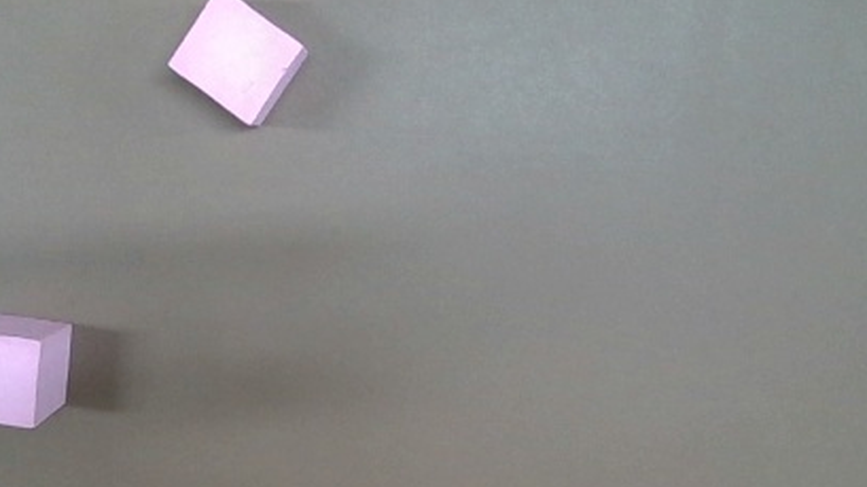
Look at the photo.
[INFO] the pink block seen at (236,53) est. width: 6.9 cm
[INFO] viewer distance to the pink block seen at (236,53): 51.9 cm
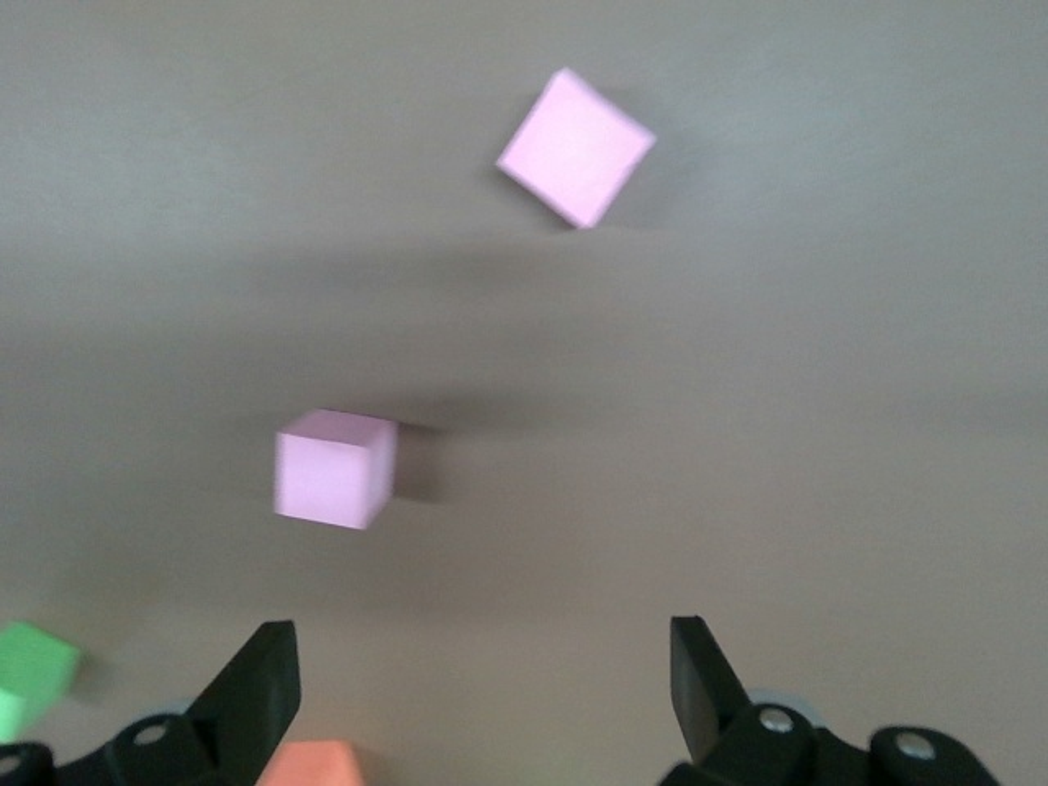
[INFO] viewer distance to the green block seen at (38,662): 57.1 cm
